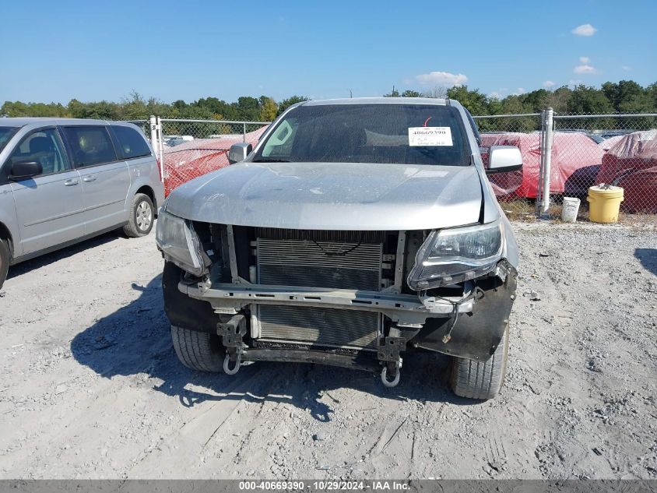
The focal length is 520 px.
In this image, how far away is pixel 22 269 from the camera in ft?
21.7

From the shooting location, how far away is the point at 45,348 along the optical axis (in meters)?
4.27

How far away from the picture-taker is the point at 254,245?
9.84ft

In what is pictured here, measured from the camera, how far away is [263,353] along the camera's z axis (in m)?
3.10

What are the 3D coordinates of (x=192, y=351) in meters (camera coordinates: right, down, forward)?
(-0.93, 0.72, 3.55)

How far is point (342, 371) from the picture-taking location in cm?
380

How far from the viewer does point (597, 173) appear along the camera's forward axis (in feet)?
34.1

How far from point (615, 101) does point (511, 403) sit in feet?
161

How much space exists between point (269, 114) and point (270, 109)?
177 centimetres

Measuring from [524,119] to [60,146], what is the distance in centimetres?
2353

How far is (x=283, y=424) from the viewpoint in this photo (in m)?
3.19

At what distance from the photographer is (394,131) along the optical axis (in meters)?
4.04

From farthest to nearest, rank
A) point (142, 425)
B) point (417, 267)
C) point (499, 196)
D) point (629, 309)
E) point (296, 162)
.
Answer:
point (499, 196)
point (629, 309)
point (296, 162)
point (142, 425)
point (417, 267)

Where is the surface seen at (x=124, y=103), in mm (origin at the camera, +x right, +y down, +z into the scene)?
(-14035, -9838, 35739)

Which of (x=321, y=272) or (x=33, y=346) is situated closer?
(x=321, y=272)

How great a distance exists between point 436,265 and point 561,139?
31.6 feet

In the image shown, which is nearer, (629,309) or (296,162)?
(296,162)

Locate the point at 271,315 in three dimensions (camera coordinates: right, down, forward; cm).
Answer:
(-34, 41, 309)

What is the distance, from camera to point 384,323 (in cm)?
293

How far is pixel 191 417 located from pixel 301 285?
3.78 feet

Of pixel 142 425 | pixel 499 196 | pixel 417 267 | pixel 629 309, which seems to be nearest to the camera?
pixel 417 267

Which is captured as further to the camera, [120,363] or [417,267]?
[120,363]

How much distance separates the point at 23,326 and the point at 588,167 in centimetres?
1032
